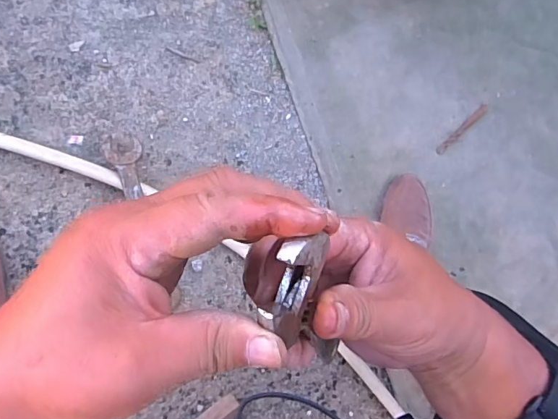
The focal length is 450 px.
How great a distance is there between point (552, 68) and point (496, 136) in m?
0.194

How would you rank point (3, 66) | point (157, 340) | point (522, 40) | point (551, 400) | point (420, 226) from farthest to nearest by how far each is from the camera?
1. point (522, 40)
2. point (420, 226)
3. point (3, 66)
4. point (551, 400)
5. point (157, 340)

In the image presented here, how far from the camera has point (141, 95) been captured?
0.690 metres

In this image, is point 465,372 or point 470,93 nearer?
point 465,372

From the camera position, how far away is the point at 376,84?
2.543 feet

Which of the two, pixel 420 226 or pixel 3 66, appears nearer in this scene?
pixel 3 66

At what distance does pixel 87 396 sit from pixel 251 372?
0.610m

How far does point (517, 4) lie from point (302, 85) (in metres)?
0.460

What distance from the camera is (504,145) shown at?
2.807 feet

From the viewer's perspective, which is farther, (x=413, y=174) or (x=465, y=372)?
(x=413, y=174)

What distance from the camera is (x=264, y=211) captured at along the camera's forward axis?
17.5 centimetres

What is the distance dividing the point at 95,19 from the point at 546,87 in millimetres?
831

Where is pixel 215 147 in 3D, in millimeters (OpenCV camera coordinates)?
(-104, -101, 727)

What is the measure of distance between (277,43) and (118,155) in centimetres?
31.7

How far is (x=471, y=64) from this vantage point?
815mm

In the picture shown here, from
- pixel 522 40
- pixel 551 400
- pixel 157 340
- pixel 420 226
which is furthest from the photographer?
pixel 522 40

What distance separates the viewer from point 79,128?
0.668 metres

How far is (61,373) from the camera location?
162mm

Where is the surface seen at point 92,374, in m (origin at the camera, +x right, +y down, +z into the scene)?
(-0.067, 0.059, 0.162)

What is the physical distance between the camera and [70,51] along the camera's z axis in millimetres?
658

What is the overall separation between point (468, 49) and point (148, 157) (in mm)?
593

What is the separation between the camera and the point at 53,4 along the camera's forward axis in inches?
25.41

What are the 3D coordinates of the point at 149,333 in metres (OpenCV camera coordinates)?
(-0.050, 0.047, 0.173)
